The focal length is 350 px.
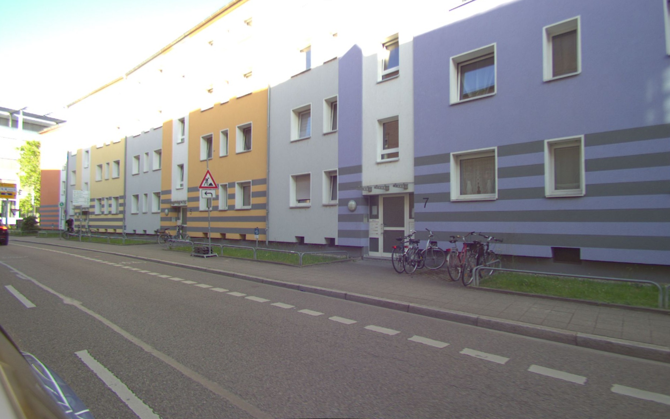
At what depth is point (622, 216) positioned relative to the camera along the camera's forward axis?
7432mm

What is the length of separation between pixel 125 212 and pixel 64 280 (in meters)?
19.5

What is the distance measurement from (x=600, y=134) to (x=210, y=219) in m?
16.7

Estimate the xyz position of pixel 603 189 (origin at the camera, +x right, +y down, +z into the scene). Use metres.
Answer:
(6.02, -0.40, 7.65)

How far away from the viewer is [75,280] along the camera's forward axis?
860cm

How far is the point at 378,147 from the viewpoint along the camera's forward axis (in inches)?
468

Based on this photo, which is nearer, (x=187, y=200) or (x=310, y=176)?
(x=310, y=176)

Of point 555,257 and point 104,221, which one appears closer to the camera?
point 555,257

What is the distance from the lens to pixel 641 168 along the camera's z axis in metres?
7.25

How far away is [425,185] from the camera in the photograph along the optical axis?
34.5 ft

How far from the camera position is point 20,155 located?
5567 centimetres

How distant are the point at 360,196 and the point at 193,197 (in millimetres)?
11797

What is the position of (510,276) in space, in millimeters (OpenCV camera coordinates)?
(4215, 1533, 8131)

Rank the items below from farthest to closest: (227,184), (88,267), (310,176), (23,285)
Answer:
(227,184)
(310,176)
(88,267)
(23,285)

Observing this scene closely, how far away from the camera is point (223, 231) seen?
17.9m

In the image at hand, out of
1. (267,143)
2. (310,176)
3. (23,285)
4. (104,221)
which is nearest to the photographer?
(23,285)

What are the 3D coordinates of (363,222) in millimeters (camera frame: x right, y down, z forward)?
(1163, 488, 12183)

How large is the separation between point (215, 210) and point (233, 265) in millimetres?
7788

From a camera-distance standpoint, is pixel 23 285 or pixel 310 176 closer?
pixel 23 285

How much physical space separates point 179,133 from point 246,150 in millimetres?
6590

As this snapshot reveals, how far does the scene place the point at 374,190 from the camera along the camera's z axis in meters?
11.9

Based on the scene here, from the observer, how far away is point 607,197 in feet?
25.0

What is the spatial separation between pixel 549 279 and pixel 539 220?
153 centimetres
